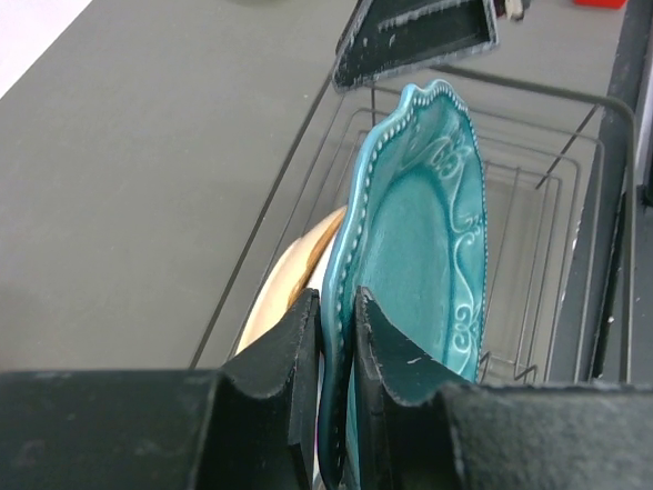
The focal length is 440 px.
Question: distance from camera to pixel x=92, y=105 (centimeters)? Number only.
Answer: 53.9

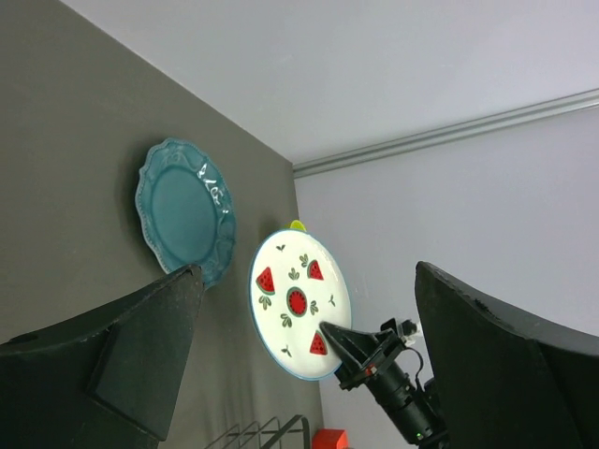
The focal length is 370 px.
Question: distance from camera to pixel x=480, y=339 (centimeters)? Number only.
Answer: 9.1

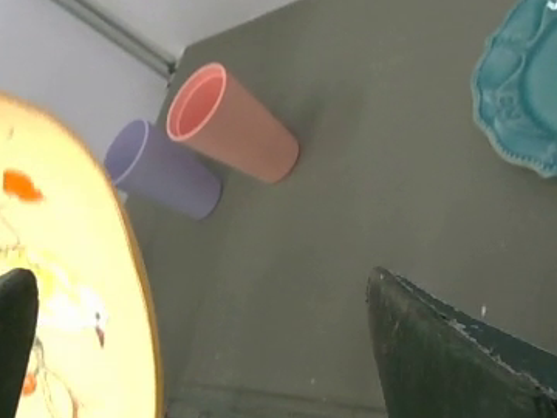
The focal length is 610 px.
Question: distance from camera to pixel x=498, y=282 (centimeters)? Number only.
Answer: 45.0

